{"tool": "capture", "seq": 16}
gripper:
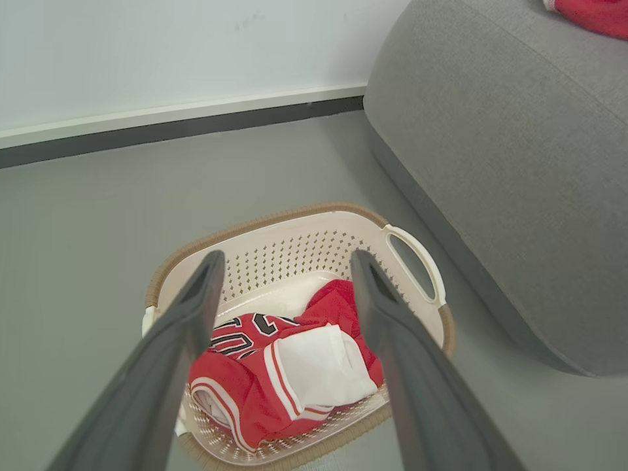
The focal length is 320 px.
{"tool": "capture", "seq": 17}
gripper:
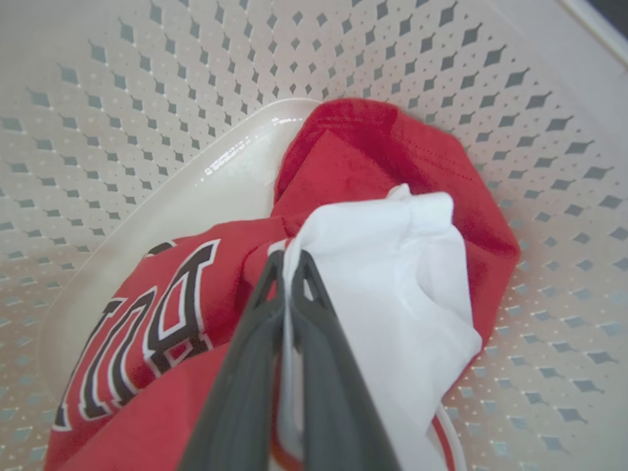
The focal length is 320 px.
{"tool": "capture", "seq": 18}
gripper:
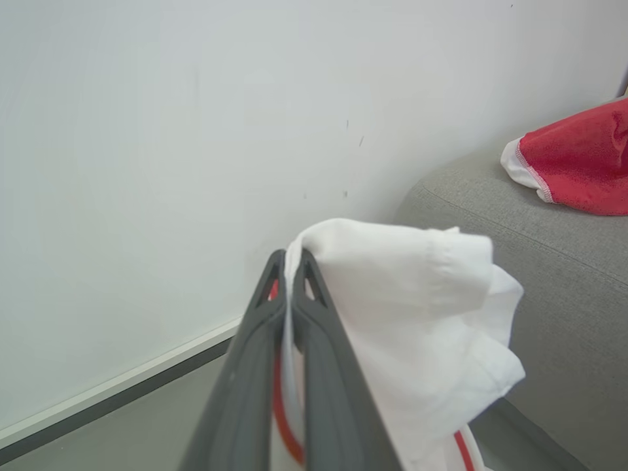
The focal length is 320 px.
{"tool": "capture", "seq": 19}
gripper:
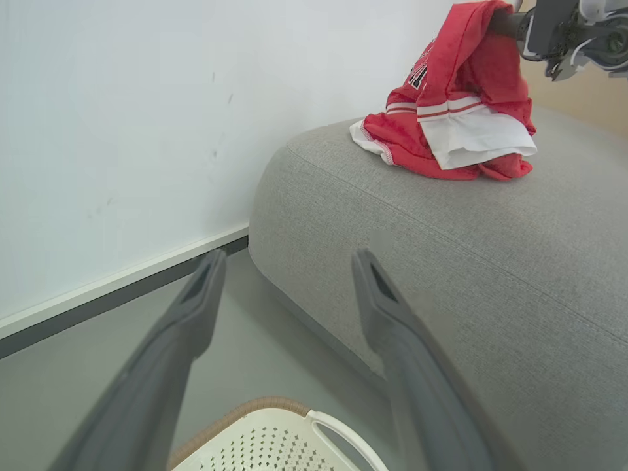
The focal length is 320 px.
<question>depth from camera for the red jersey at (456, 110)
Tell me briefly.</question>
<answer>It's 14.8 inches away.</answer>
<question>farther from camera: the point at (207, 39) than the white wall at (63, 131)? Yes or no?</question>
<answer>Yes.</answer>
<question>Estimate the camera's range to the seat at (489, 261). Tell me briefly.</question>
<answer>I'd estimate 13.2 inches.</answer>
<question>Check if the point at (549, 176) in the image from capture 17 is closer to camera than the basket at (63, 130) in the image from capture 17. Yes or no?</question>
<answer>No.</answer>
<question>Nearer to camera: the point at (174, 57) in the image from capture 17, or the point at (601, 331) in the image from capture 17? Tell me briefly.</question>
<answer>The point at (601, 331) in the image from capture 17 is the nearer one.</answer>
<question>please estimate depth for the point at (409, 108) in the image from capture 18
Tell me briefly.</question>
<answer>Somewhere near 23.7 inches.</answer>
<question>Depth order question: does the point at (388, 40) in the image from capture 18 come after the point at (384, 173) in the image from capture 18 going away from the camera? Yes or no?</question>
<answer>No.</answer>
